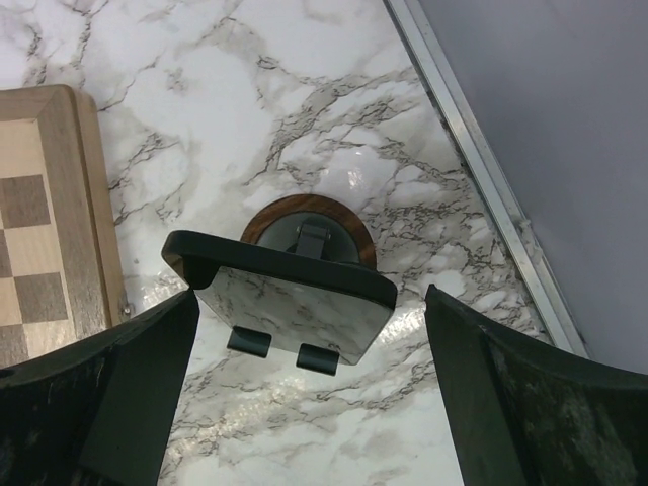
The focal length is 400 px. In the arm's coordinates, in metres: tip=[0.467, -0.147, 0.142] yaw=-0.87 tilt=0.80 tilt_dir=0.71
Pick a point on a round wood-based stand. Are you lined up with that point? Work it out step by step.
Round wood-based stand: at (291, 225)
Where the gripper would land if lowered vertically: (310, 297)
Gap right in the image: about -0.018 m
Gap up in the image: about 0.025 m
Image right, in the arm's axes = (cos(yaw), sin(yaw)) = (cos(-0.87), sin(-0.87)) = (0.645, -0.764)
Image up, in the arm's axes = (-sin(yaw), cos(yaw)) = (0.764, 0.645)
Move = gap right * image right + gap up * image up = -0.018 * (0.645, -0.764) + 0.025 * (0.764, 0.645) = (0.007, 0.030) m
Target = tip + move = (0.467, -0.147) + (0.007, 0.030) = (0.474, -0.117) m
Length of the move = sqrt(0.007^2 + 0.030^2) = 0.031 m
Lined up (within 0.02 m)? 0.031 >= 0.02, so no
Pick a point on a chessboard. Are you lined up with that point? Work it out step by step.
Chessboard: at (62, 282)
Where the gripper would land if lowered vertically: (310, 297)
Gap right in the image: about -0.162 m
Gap up in the image: about -0.010 m, ignoring height (the point only appears above the landing spot because of the viewpoint)
Image right, in the arm's axes = (cos(yaw), sin(yaw)) = (cos(-0.87), sin(-0.87)) = (0.645, -0.764)
Image up, in the arm's axes = (-sin(yaw), cos(yaw)) = (0.764, 0.645)
Move = gap right * image right + gap up * image up = -0.162 * (0.645, -0.764) + (-0.010) * (0.764, 0.645) = (-0.112, 0.117) m
Target = tip + move = (0.467, -0.147) + (-0.112, 0.117) = (0.355, -0.030) m
Length of the move = sqrt((-0.112)^2 + 0.117^2) = 0.162 m
Lined up (within 0.02 m)? 0.162 >= 0.02, so no
